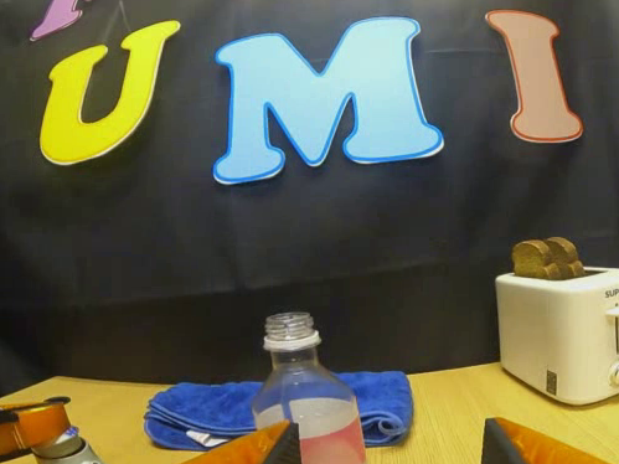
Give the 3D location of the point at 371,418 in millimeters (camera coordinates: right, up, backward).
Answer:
(57, -218, -366)

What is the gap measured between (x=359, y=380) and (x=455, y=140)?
43.5cm

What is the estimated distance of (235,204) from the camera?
623 mm

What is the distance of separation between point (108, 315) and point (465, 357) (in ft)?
2.07

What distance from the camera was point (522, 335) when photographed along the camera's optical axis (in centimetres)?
44.4

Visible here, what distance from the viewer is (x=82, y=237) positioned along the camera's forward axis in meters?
0.65

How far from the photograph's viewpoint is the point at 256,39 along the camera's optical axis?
0.65m

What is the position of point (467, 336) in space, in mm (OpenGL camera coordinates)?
(243, -187, -567)

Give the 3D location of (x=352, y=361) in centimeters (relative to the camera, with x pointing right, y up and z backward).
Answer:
(6.3, -23.1, -59.2)

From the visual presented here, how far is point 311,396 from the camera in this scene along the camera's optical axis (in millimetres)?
179

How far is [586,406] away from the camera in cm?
32.2

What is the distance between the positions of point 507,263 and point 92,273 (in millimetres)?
719

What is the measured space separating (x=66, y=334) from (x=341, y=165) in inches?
25.31

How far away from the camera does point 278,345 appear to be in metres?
0.20

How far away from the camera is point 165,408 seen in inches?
17.19

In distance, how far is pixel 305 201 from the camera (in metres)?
0.61

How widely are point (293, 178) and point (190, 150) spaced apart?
0.630ft

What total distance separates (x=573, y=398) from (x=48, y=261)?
877 millimetres
